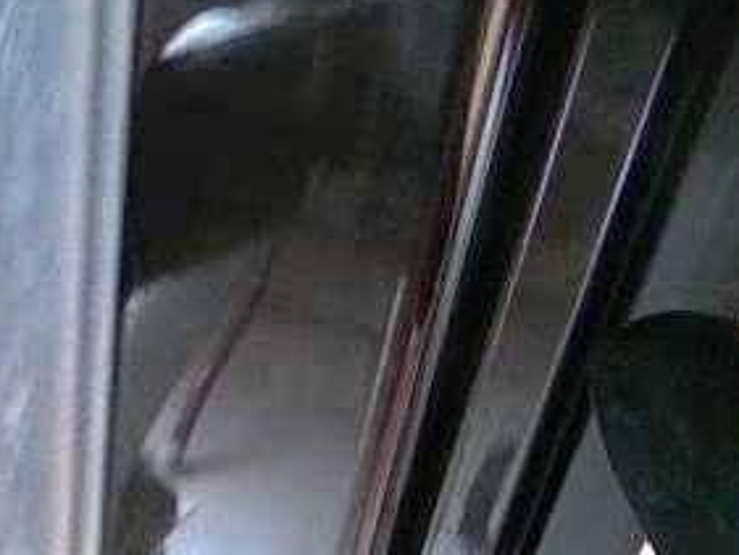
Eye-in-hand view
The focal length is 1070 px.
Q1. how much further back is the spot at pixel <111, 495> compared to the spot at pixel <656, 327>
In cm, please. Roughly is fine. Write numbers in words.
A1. Three centimetres

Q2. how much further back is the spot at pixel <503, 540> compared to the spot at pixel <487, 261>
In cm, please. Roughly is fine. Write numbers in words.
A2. Two centimetres

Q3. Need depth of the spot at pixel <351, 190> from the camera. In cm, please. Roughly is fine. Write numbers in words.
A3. Eleven centimetres

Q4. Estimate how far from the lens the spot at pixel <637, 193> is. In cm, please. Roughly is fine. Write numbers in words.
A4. Eleven centimetres

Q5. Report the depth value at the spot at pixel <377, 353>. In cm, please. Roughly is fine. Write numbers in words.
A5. Twelve centimetres

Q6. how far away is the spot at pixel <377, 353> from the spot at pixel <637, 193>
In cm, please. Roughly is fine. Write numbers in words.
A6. Three centimetres

